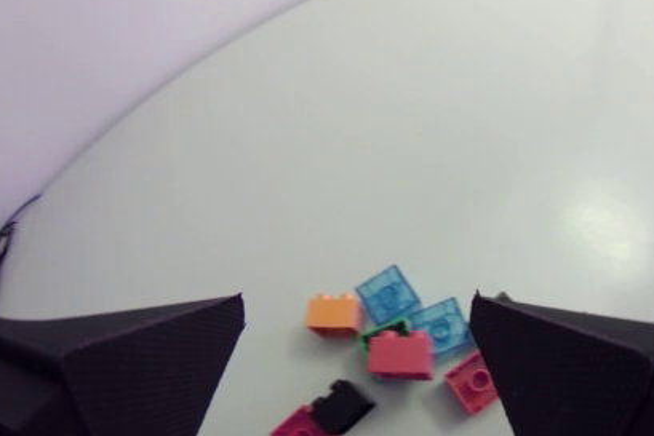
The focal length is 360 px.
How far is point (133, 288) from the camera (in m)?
0.313
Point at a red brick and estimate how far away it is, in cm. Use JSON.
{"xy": [402, 355], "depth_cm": 17.2}
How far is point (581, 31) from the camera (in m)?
0.359
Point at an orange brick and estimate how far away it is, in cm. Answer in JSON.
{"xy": [334, 313], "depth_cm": 21.8}
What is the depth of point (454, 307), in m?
0.217
